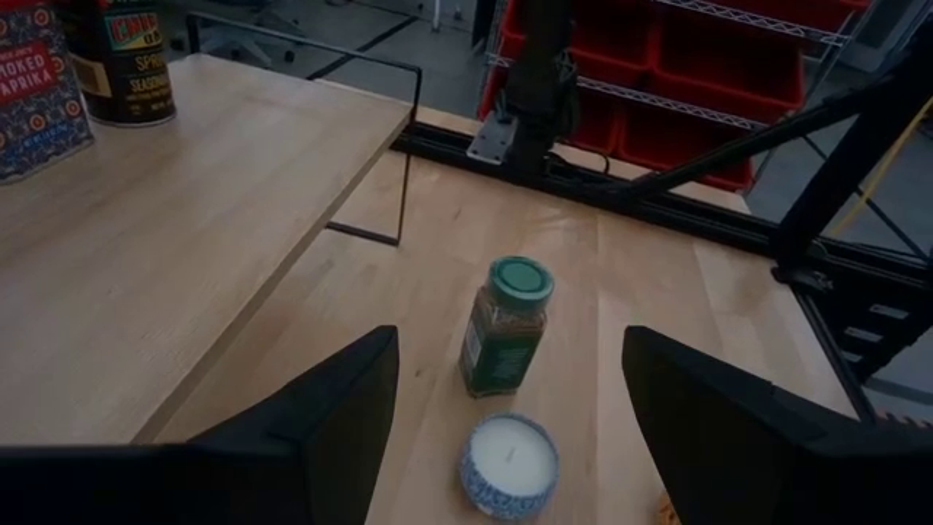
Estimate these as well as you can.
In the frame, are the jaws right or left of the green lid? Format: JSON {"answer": "left"}
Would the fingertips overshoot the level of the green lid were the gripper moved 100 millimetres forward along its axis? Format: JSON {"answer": false}
